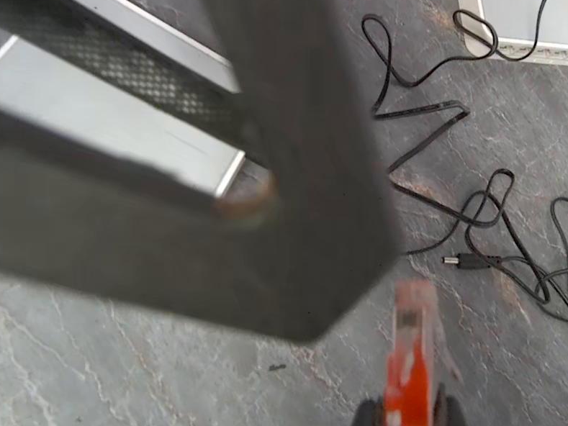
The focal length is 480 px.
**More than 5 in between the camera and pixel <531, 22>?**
yes

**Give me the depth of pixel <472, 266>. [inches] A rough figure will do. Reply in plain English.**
Around 10 in.

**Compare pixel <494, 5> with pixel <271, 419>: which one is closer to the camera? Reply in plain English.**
Closer: pixel <271, 419>

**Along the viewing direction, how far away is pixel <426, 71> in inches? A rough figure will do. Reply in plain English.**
Roughly 11 in.

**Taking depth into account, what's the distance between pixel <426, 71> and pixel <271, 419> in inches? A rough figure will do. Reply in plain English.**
The distance is about 8 in.

